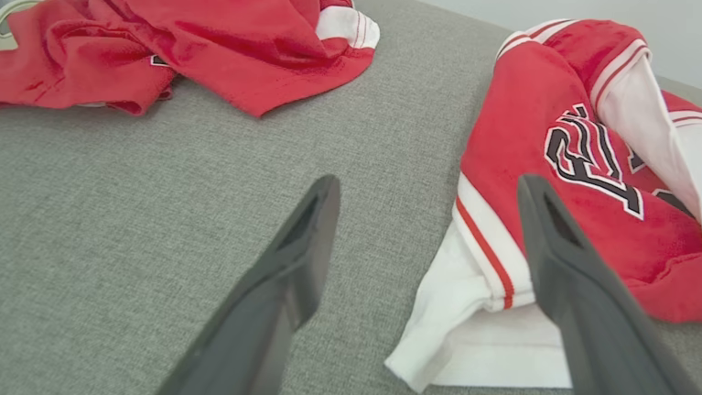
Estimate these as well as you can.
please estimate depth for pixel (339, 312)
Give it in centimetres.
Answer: around 18.9 centimetres
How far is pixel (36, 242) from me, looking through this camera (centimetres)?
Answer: around 20.5 centimetres
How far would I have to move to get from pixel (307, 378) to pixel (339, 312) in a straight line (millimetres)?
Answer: around 26 millimetres
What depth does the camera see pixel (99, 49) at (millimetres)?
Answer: around 255 millimetres
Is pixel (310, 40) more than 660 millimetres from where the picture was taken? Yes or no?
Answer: no
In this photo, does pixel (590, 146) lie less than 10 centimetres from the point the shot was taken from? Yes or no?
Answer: no
